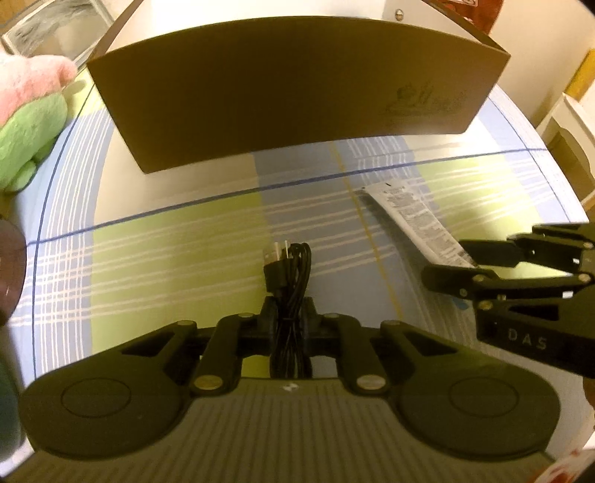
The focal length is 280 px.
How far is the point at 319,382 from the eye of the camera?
0.061 meters

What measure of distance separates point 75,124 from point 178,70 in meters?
0.225

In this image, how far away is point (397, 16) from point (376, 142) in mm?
246

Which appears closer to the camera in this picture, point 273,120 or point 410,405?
point 410,405

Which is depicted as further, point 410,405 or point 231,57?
point 231,57

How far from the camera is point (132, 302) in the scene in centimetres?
16.8

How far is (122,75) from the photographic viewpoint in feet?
0.412

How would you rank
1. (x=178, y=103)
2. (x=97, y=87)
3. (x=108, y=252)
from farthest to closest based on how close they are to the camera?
(x=108, y=252), (x=178, y=103), (x=97, y=87)

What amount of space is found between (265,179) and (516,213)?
0.256 metres

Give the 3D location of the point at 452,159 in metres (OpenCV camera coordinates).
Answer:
(0.165, -0.077, 0.240)

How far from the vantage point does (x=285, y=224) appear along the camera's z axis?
20.1 cm

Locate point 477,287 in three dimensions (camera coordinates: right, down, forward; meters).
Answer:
(0.096, 0.027, 0.117)

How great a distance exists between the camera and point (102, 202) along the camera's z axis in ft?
0.657

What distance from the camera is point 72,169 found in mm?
214

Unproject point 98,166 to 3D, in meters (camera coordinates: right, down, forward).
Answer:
(-0.186, -0.067, 0.216)

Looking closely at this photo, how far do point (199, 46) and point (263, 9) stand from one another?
0.259m

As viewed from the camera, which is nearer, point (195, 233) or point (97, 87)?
point (97, 87)

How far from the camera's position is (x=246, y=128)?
7.87 inches

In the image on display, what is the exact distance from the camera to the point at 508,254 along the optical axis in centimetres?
14.2

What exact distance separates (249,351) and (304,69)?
16.7 centimetres

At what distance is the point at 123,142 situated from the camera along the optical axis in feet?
0.753

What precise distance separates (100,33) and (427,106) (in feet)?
1.736

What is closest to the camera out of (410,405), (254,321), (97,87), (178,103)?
(410,405)
